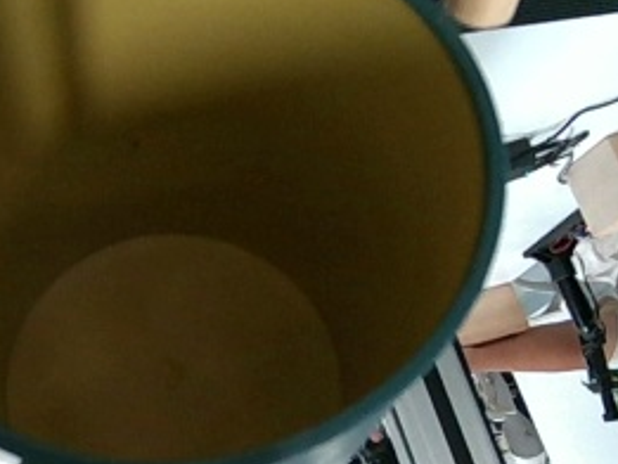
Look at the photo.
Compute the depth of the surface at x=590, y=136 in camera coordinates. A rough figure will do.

Somewhere near 1.16 meters.

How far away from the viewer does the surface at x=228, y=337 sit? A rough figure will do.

0.20 meters from the camera.

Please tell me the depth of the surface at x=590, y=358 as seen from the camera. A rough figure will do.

That's 1.62 meters.

